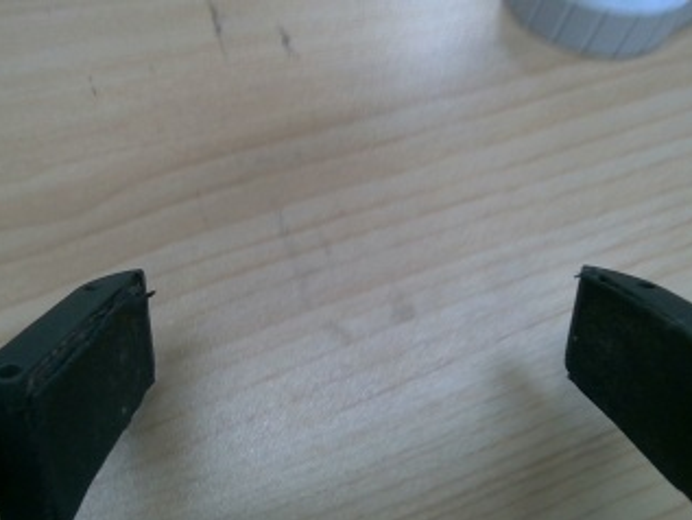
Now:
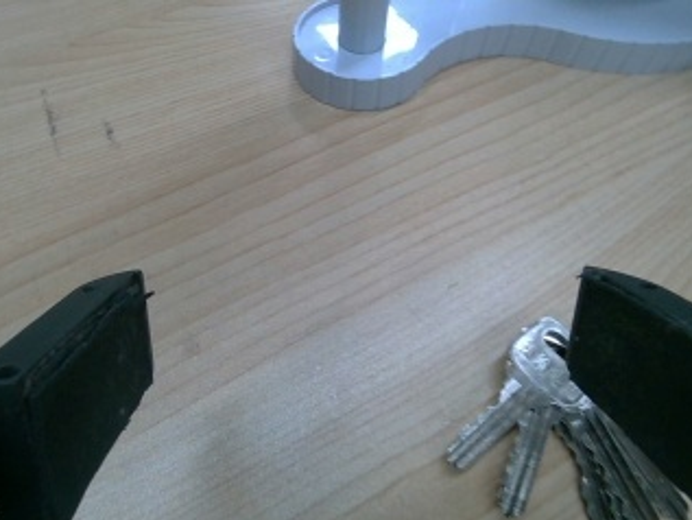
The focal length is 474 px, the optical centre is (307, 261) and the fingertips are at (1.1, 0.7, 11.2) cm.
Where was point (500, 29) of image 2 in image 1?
out of view
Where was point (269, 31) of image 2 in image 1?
out of view
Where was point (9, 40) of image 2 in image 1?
out of view
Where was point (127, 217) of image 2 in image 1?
[312, 138]
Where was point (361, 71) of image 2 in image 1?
[611, 5]
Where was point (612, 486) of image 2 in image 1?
out of view
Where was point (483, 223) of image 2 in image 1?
out of view
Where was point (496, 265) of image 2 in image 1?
out of view
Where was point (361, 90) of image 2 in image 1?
[607, 28]
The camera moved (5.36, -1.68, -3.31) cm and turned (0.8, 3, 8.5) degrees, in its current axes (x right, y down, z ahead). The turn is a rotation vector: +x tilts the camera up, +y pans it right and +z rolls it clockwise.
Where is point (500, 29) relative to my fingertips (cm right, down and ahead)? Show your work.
Match in image 1: out of view, so can't triangulate
Estimated depth ≈ 20.1 cm
Right of the camera = (x − centre x) × depth / focal length = (500 − 307) × 20.1 / 474 = 8.2 cm
Down from the camera = (y − centre y) × depth / focal length = (29 − 261) × 20.1 / 474 = -9.8 cm
Offset = (right, down, depth) − fingertips = (8.2, -9.8, 20.1) − (1.1, 0.7, 11.2) = (7.1, -10.5, 8.9) cm
Between the fingers? no
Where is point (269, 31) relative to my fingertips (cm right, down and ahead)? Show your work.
Match in image 1: out of view, so can't triangulate
Estimated depth ≈ 21.9 cm
Right of the camera = (x − centre x) × depth / focal length = (269 − 307) × 21.9 / 474 = -1.8 cm
Down from the camera = (y − centre y) × depth / focal length = (31 − 261) × 21.9 / 474 = -10.6 cm
Offset = (right, down, depth) − fingertips = (-1.8, -10.6, 21.9) − (1.1, 0.7, 11.2) = (-2.9, -11.3, 10.7) cm
Between the fingers? no
